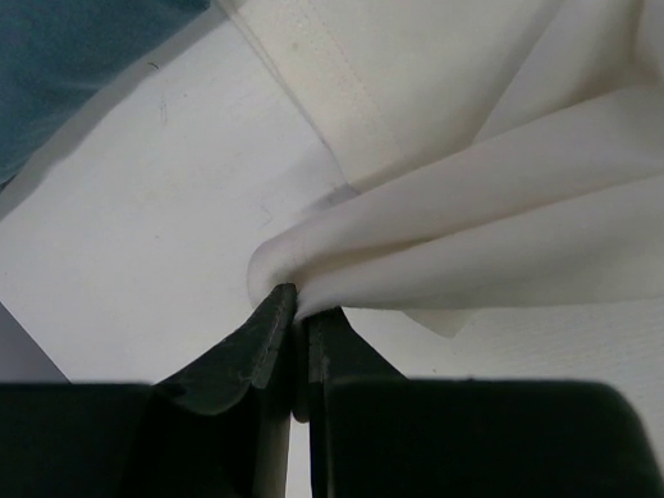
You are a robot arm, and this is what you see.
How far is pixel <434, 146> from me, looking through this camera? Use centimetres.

15.0 centimetres

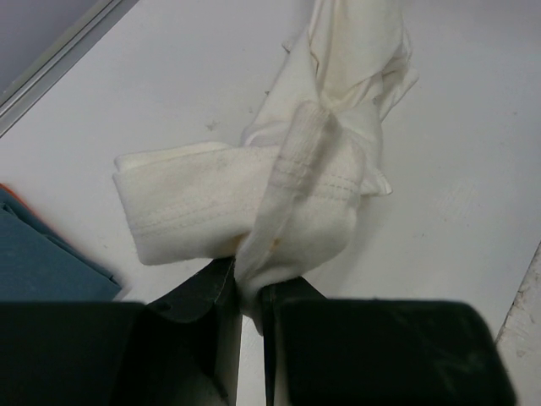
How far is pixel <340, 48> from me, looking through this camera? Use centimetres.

34.0 centimetres

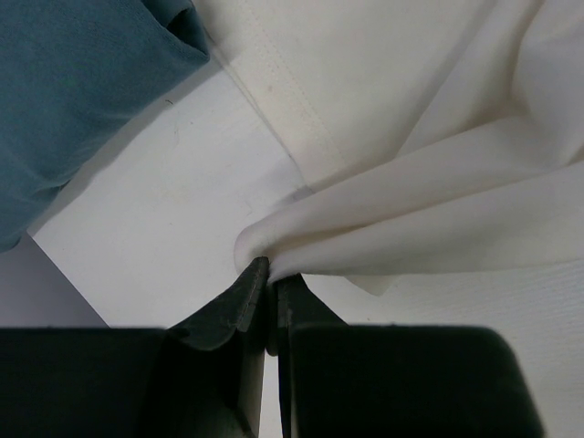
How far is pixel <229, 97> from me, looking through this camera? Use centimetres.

16.1 centimetres

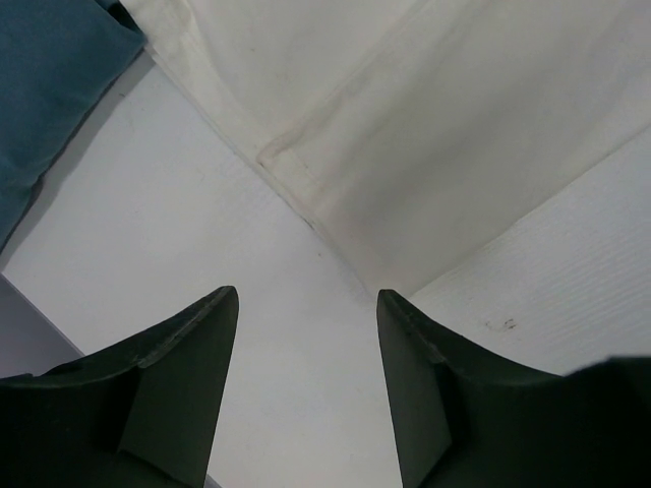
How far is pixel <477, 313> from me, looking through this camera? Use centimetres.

23.5 centimetres

